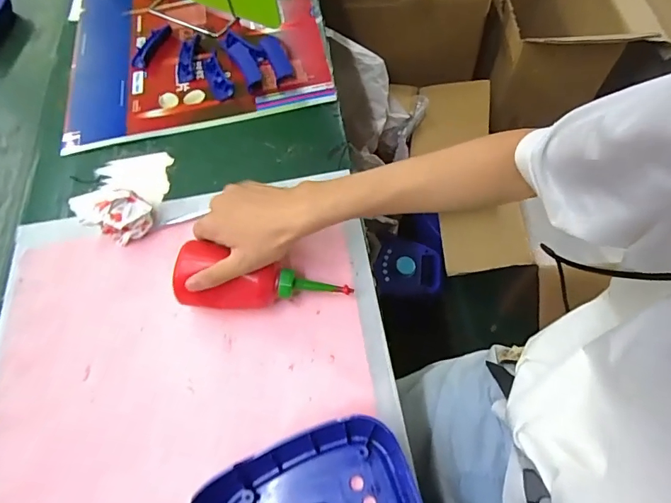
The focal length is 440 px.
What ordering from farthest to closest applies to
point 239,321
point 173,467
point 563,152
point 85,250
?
point 85,250 → point 239,321 → point 173,467 → point 563,152

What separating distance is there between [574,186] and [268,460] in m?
0.336

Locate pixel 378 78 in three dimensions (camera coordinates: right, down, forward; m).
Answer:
(0.095, -0.384, 0.965)

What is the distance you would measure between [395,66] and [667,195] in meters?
1.079

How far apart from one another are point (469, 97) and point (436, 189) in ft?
2.691

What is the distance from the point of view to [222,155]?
1.862 feet

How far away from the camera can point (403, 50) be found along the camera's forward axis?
1.193 meters

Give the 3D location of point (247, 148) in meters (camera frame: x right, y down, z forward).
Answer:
(-0.114, -0.134, 0.570)

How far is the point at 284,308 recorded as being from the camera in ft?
1.504

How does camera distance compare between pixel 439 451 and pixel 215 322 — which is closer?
pixel 215 322

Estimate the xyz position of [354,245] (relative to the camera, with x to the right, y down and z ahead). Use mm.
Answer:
(22, -7, 483)

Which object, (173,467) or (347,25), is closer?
(173,467)

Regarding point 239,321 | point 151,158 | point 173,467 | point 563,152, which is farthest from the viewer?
point 151,158

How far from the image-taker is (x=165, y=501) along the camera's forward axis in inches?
15.48

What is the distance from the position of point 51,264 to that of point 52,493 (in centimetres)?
23.7

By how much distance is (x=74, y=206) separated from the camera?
54.7 centimetres

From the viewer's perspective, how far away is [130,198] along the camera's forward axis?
1.610 feet

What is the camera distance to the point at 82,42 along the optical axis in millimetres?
688

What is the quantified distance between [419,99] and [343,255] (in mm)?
737

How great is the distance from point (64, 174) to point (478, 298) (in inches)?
40.24

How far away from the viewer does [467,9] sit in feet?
3.706

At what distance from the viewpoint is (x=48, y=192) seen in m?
0.561

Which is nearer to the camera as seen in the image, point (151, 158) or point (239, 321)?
point (239, 321)
